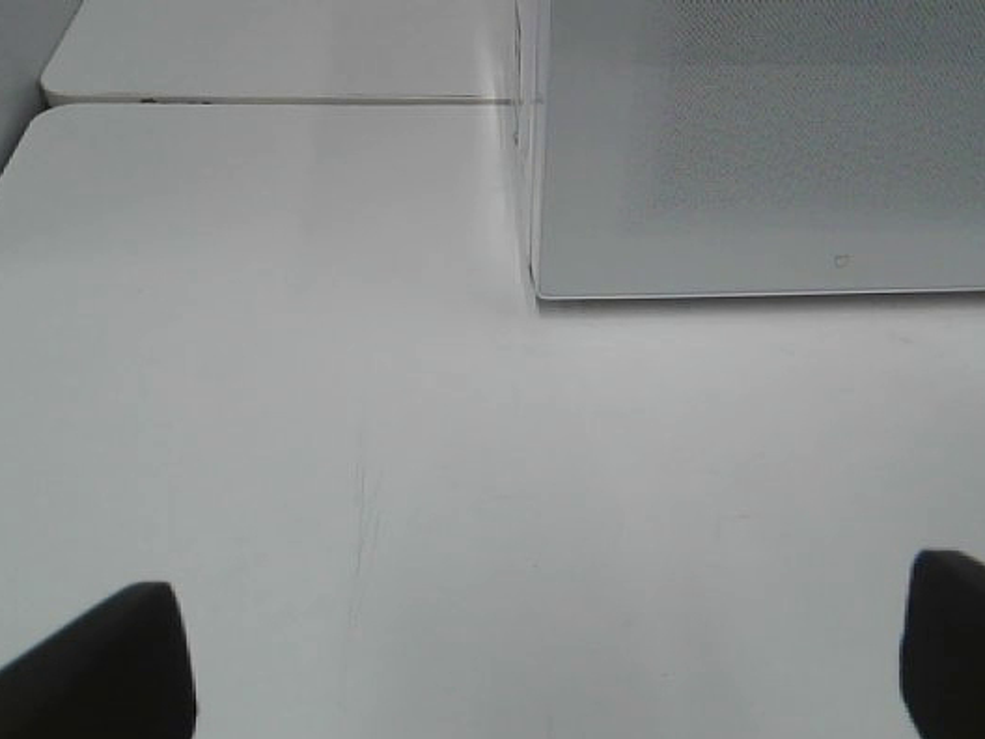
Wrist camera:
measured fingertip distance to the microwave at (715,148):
382 mm
